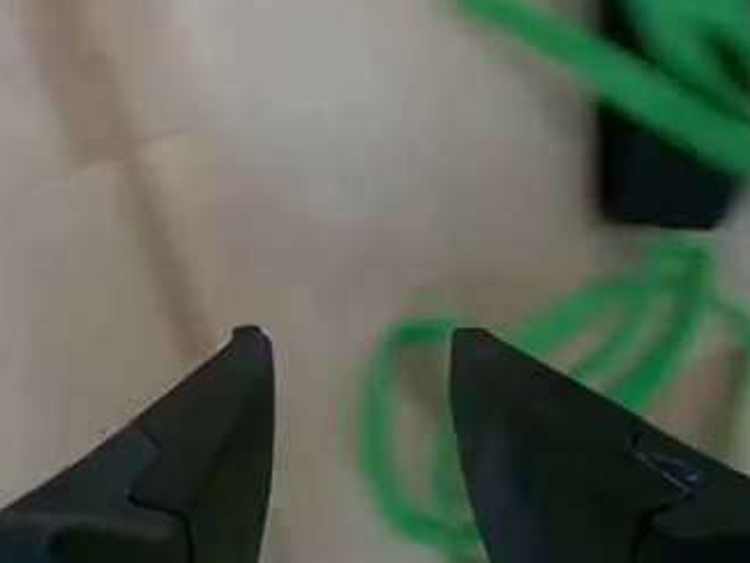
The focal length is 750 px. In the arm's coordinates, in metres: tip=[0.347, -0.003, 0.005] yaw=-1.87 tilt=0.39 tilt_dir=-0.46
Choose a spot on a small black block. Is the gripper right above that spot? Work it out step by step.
Small black block: pixel (663, 190)
Going straight down, the gripper lands at: (353, 346)
Error right in the picture ≈ 0.048 m
Error up in the picture ≈ 0.025 m
Picture right, in the arm's axes = (cos(yaw), sin(yaw)) = (cos(-1.87), sin(-1.87)) = (-0.295, -0.956)
Picture up, in the arm's axes = (-sin(yaw), cos(yaw)) = (0.956, -0.295)
Move = error right · picture right + error up · picture up = 0.048 · (-0.295, -0.956) + 0.025 · (0.956, -0.295) = (0.010, -0.053) m
New position = tip + move = (0.347, -0.003) + (0.010, -0.053) = (0.357, -0.056) m
Length of the move = √(0.010² + (-0.053)²) = 0.054 m
Lined up (within 0.02 m)? 0.054 ≥ 0.02, so no
